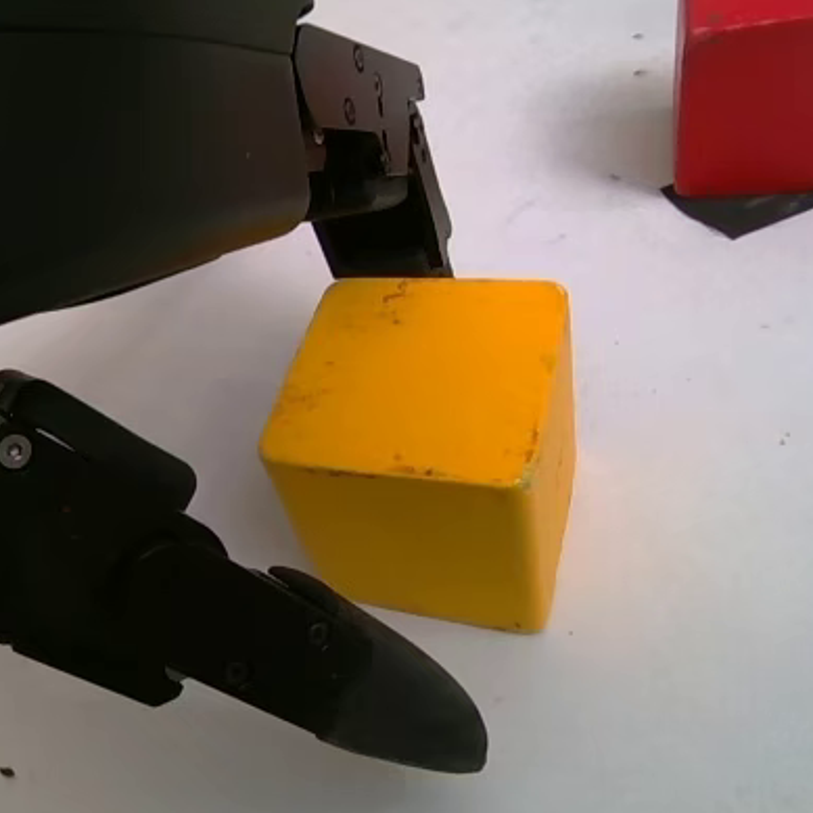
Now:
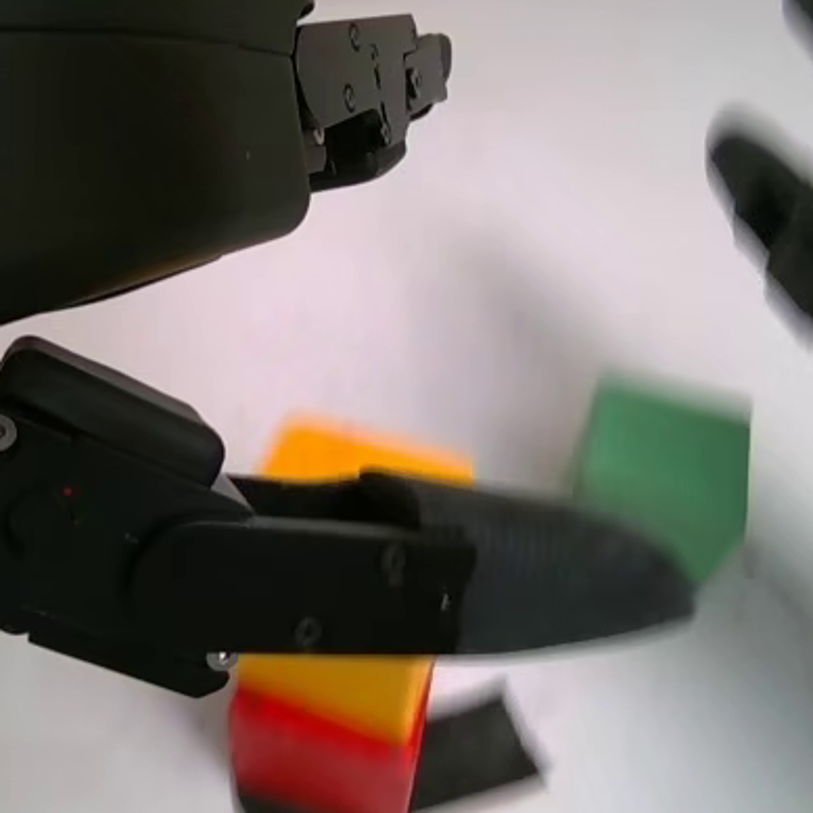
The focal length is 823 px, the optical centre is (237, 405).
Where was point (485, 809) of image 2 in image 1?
out of view
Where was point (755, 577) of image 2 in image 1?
out of view
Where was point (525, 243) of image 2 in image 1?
out of view
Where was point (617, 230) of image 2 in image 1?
out of view
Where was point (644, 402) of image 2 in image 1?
out of view
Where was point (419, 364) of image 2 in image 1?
out of view
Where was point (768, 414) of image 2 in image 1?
out of view
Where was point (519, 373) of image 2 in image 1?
out of view
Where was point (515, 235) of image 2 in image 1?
out of view
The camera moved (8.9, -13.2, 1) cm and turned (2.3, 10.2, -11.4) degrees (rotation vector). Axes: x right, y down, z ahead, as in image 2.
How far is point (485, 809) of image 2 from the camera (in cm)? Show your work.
In image 1: out of view, so can't triangulate
Depth ≈ 23.2 cm
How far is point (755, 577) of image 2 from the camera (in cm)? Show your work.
In image 1: out of view, so can't triangulate
Depth ≈ 27.4 cm
